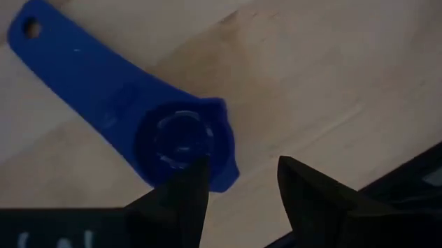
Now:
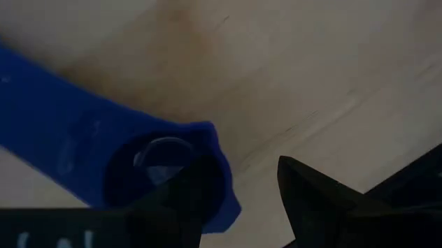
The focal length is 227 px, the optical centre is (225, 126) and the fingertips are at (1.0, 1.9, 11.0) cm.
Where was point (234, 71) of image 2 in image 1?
[261, 79]
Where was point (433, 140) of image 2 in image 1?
[422, 146]
